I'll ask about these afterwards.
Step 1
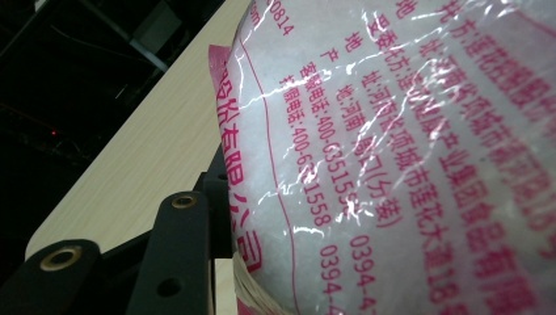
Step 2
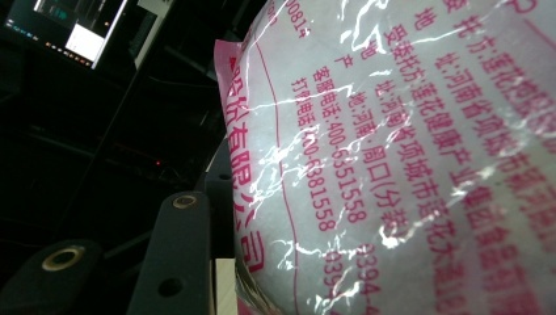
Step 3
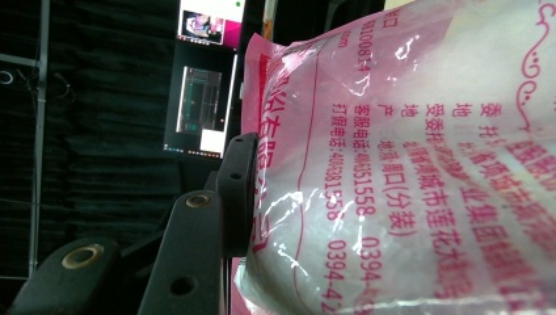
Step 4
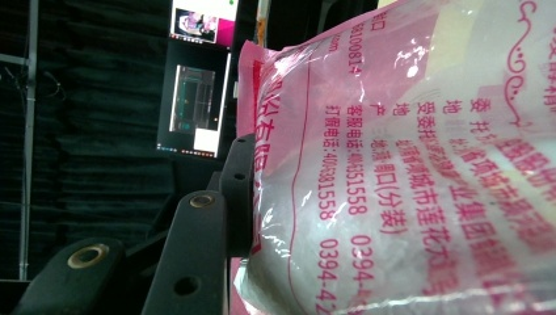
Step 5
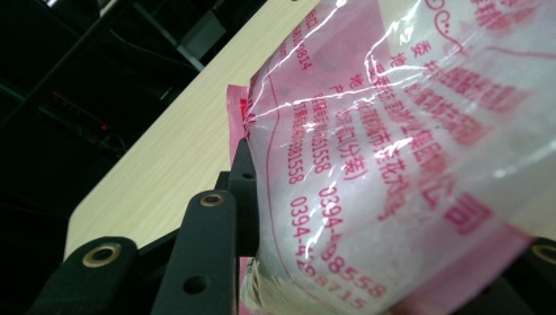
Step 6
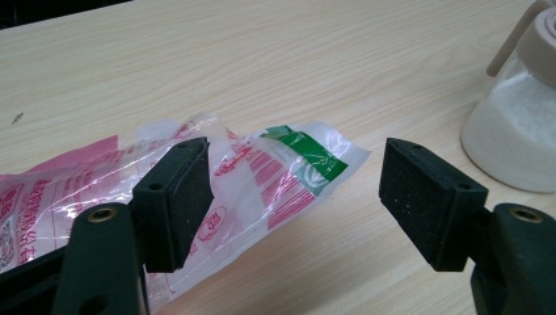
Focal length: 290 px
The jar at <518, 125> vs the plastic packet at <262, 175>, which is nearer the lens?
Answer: The closer one is the plastic packet.
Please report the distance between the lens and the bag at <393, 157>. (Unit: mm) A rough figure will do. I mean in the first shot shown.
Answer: 62 mm, roughly.
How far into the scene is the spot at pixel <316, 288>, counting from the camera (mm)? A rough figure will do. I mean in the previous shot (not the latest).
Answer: Estimated at 65 mm.
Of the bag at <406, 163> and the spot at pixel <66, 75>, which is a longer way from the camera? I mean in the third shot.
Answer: The spot at pixel <66, 75>, by depth.
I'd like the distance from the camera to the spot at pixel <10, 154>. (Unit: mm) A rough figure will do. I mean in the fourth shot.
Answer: I'd estimate 2006 mm.
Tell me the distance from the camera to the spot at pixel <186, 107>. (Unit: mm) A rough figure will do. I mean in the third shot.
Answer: I'd estimate 1695 mm.
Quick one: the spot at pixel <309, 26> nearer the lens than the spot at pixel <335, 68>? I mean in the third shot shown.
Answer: No
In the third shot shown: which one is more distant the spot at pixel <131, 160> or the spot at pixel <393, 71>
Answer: The spot at pixel <131, 160> is the farther one.
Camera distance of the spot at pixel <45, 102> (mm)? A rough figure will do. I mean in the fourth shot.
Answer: It's 1955 mm away.
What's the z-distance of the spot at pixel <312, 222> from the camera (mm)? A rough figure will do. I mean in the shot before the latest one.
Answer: It's 71 mm away.
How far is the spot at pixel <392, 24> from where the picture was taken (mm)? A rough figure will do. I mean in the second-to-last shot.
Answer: It's roughly 98 mm from the lens.
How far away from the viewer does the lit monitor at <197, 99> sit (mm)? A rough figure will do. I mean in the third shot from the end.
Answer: About 1684 mm.
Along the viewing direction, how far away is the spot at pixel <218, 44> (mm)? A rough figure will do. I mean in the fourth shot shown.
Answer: 1644 mm, roughly.
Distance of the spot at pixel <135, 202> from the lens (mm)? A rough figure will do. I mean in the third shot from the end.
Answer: The depth is 2114 mm.
